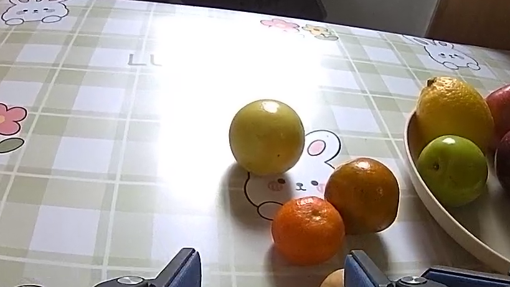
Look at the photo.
Is the yellow round fruit at (267, 129)'s width bigger than 2 centimetres?
Options: Yes | No
=> Yes
Let's figure out how wide the larger orange at (309, 230) is.
Options: 15.0 centimetres | 7.4 centimetres | 30.6 centimetres | 3.6 centimetres
=> 3.6 centimetres
From the plate at (502, 230), how far is the yellow round fruit at (267, 129)?
Options: 28.2 centimetres | 17.2 centimetres | 10.5 centimetres | 46.1 centimetres
=> 17.2 centimetres
depth of the plate at (502, 230)
Options: 129.4 centimetres | 60.4 centimetres | 28.2 centimetres
=> 28.2 centimetres
Where along the depth axis is the larger orange at (309, 230), counting from the camera?
Options: 22.5 centimetres | 13.0 centimetres
=> 22.5 centimetres
